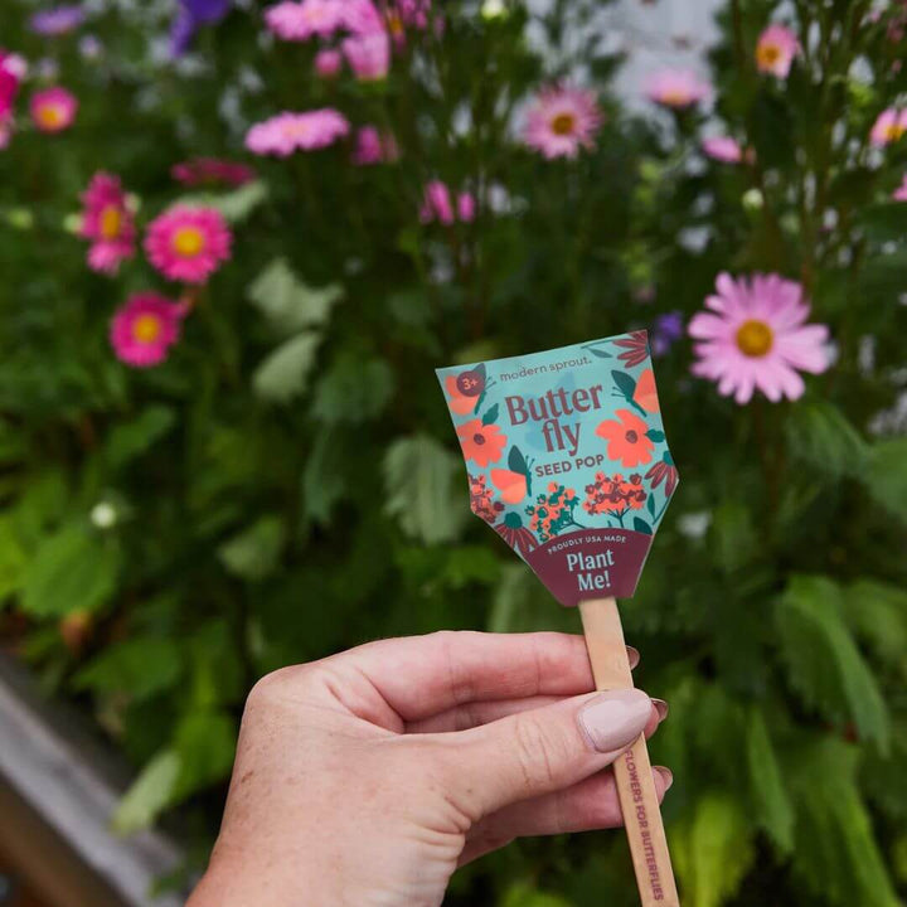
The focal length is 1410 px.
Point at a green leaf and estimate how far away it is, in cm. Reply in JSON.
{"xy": [829, 658], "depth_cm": 61.9}
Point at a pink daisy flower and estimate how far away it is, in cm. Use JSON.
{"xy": [757, 338], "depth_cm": 56.7}
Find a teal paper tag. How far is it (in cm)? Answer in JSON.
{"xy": [568, 460], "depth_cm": 41.7}
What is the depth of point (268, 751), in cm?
44.4
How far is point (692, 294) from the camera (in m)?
0.630
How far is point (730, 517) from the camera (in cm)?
64.6
